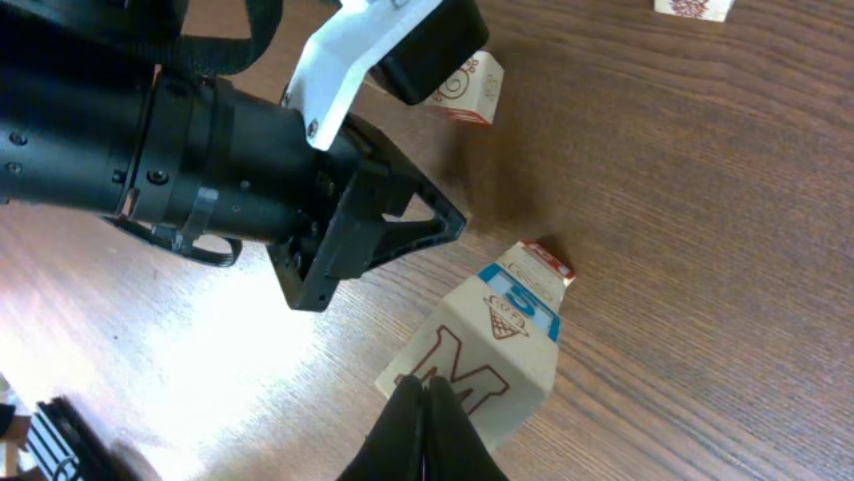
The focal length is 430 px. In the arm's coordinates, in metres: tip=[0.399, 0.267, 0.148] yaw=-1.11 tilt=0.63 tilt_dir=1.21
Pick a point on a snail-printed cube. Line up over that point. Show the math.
Snail-printed cube: pixel (482, 345)
Spot straight below the gripper: (553, 309)
Error right in the image ≈ 0.010 m (measured parallel to the ground, though from here the point appears left of the landing spot)
Error up in the image ≈ 0.011 m (measured parallel to the ground, though from here the point appears below the landing spot)
Image right, in the arm's axes = (cos(yaw), sin(yaw)) = (cos(-1.11), sin(-1.11)) = (0.445, -0.896)
Image up, in the arm's axes = (-sin(yaw), cos(yaw)) = (0.896, 0.445)
Move = error right × image right + error up × image up = 0.010 × (0.445, -0.896) + 0.011 × (0.896, 0.445) = (0.014, -0.004) m
Goal = tip + move = (0.399, 0.267) + (0.014, -0.004) = (0.413, 0.263) m
Distance to move = √(0.014² + (-0.004)²) = 0.015 m
Lined up already (within 0.02 m)? 0.015 < 0.02, so yes
